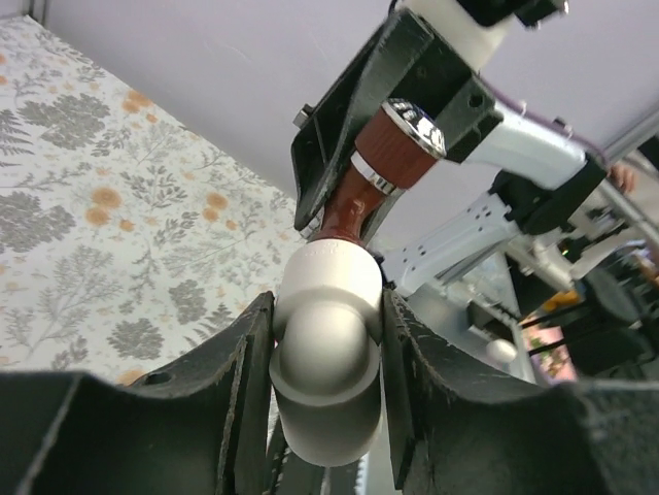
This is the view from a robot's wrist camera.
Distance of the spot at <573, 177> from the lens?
0.47 metres
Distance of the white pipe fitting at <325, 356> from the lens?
0.11 metres
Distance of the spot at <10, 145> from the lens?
0.55 metres
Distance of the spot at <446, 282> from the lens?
0.98 metres
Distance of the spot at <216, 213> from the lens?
0.70 metres
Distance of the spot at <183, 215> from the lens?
0.66 metres
